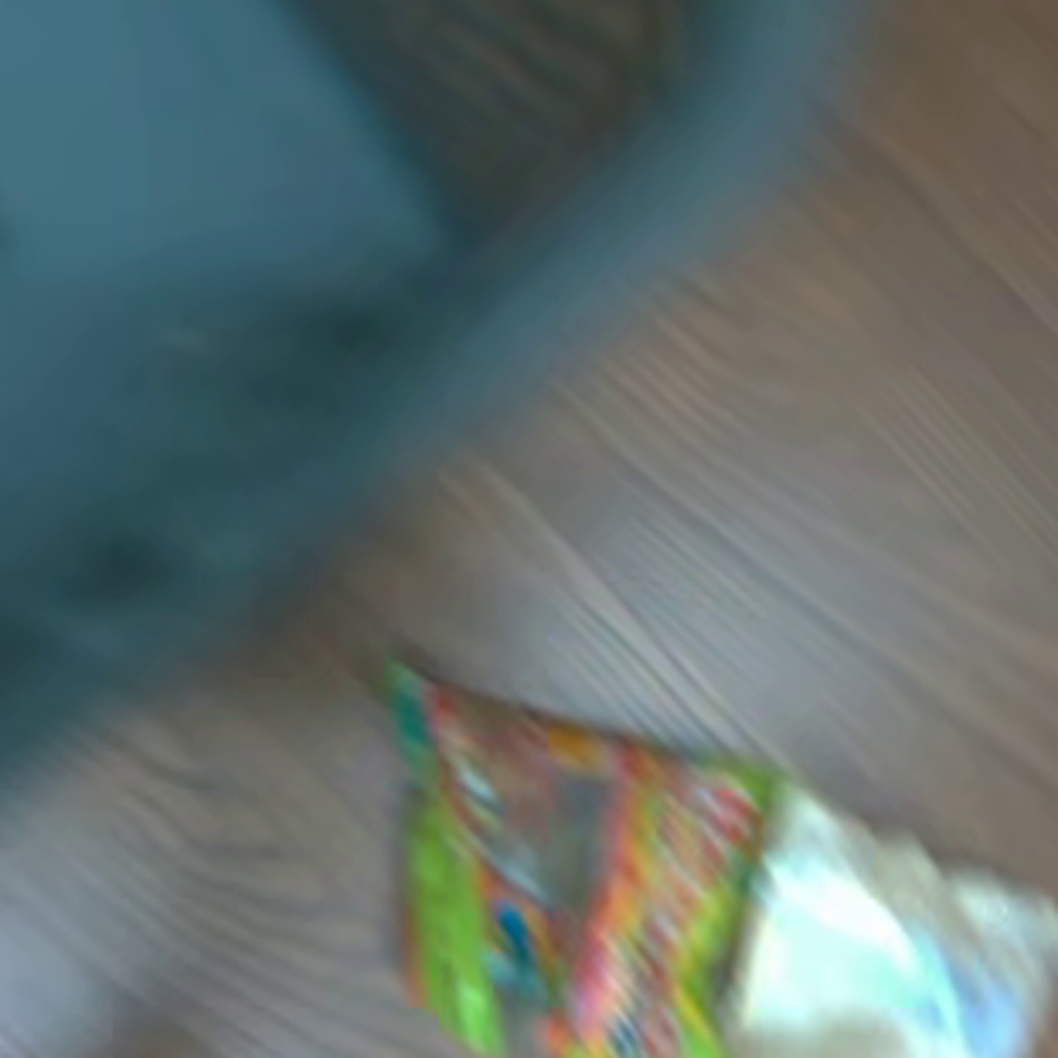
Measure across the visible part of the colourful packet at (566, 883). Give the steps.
Actual size ≈ 11.2 cm
Edge pixels: (521, 1041), (608, 737)
Size in the image = √((608 - 521)² + (1041 - 737)²) = 316 px
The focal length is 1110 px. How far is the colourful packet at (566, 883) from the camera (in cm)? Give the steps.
Distance from the camera = focal length · actual size / size in the image = 1110 · 11.2 / 316 = 39.3 cm
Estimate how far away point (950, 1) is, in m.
0.465
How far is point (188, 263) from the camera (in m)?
0.413
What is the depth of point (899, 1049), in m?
0.403
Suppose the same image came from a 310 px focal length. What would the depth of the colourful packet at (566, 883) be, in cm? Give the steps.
Distance from the camera = focal length · actual size / size in the image = 310 · 11.2 / 316 = 11.0 cm
